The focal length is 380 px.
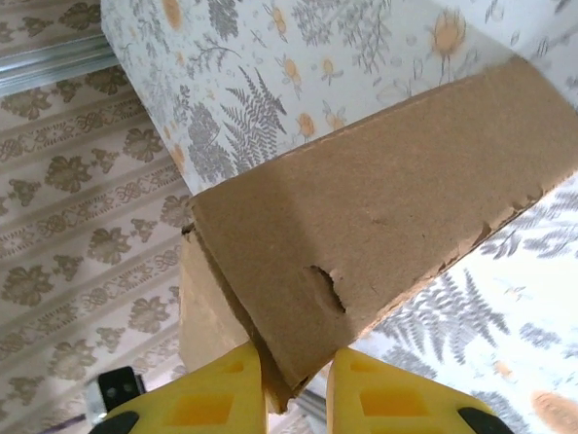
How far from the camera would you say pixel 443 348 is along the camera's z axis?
297mm

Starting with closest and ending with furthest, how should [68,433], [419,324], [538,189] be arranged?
[538,189]
[419,324]
[68,433]

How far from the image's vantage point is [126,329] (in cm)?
65.7

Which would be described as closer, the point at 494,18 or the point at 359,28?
the point at 494,18

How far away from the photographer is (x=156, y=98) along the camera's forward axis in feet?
1.898

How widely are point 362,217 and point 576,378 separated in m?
0.201

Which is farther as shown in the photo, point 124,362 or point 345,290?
point 124,362

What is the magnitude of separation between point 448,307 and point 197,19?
13.45 inches

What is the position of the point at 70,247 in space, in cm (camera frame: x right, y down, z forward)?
(-36.9, 5.2, 64.0)

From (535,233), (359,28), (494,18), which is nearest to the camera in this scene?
(494,18)

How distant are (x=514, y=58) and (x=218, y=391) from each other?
0.176 metres

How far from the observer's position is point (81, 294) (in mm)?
637

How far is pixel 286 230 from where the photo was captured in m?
0.098

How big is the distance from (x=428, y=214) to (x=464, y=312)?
0.181m

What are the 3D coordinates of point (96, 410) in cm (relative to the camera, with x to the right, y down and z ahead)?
(-18.1, 18.2, 35.3)

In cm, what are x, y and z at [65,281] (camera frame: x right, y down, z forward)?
(-37.2, 10.8, 63.0)

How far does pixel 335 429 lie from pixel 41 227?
2.297ft

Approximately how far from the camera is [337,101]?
0.869ft

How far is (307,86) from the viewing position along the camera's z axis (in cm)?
28.2

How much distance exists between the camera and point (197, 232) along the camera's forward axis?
0.301 feet

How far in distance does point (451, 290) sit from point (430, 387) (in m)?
0.212

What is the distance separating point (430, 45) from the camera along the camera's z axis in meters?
0.191

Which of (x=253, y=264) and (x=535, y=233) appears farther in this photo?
(x=535, y=233)
